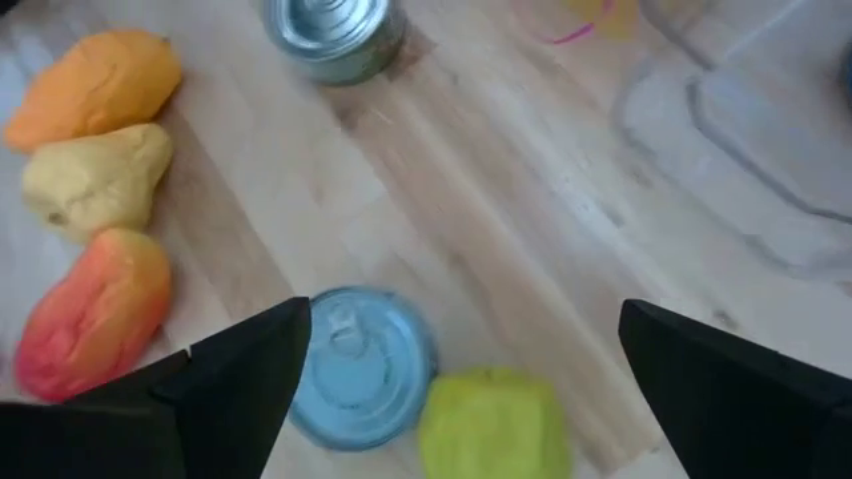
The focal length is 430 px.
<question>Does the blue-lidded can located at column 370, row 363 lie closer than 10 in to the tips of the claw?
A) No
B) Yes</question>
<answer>B</answer>
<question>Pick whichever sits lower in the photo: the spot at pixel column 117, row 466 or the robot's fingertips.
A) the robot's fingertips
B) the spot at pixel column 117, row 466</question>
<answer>B</answer>
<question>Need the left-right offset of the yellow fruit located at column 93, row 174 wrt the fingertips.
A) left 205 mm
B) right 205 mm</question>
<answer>A</answer>
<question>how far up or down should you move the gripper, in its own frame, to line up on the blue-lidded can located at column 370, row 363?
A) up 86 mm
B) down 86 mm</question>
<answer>B</answer>
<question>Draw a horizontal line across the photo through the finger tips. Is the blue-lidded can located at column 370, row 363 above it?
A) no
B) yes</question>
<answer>A</answer>
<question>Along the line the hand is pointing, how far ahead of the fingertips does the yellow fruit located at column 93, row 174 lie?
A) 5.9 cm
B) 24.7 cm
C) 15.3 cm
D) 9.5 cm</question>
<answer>C</answer>
